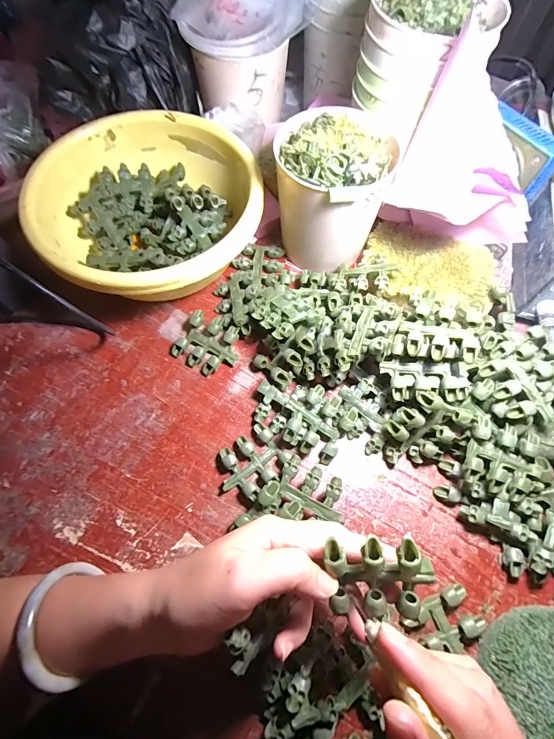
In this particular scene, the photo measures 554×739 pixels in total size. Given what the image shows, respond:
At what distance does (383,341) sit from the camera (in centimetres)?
29.6

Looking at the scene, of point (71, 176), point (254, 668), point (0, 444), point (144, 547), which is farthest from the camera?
point (71, 176)

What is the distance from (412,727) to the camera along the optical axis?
0.492 ft

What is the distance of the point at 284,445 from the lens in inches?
13.05

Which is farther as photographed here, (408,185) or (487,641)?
(408,185)

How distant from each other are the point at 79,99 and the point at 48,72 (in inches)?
1.40

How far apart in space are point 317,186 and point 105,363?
26.5cm

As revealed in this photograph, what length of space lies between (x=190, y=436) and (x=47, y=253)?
7.97 inches

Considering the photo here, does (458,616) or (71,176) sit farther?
(71,176)

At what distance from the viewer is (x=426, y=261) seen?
1.222 ft

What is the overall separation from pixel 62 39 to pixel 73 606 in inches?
20.55

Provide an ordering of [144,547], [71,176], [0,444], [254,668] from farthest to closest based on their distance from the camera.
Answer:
[71,176]
[0,444]
[144,547]
[254,668]

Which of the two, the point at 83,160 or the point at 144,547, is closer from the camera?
the point at 144,547

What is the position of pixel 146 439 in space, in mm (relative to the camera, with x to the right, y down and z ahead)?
(-122, 66, 335)

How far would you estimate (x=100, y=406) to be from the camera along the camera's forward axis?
1.140 ft

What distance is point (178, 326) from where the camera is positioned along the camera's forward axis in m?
0.384

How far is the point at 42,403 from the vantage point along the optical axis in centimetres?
34.4

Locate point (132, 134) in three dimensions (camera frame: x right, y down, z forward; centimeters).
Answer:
(-16.3, -26.5, 40.3)

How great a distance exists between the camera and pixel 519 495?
11.34 inches

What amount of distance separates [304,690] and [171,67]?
1.944 ft

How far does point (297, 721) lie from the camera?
9.31 inches

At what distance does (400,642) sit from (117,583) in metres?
0.167

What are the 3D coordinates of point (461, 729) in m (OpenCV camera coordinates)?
(0.078, 0.153, 0.152)
